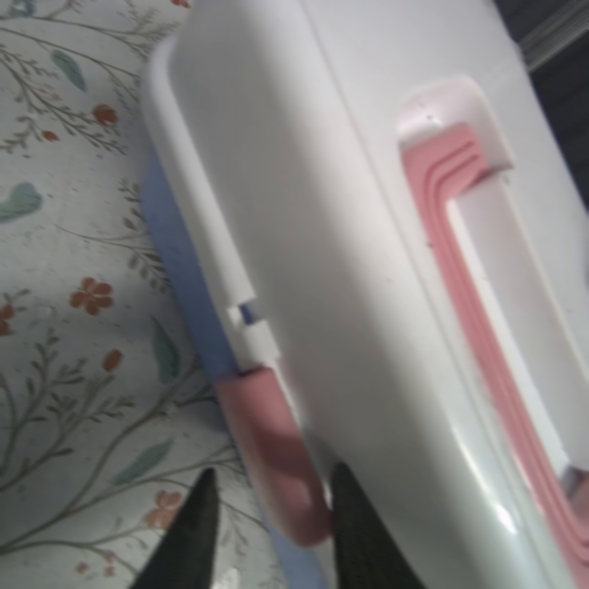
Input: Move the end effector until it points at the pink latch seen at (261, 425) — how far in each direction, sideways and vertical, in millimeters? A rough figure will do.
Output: 3 mm to the left, 13 mm up.
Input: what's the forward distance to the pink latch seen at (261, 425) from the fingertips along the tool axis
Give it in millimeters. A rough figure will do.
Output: 9 mm.
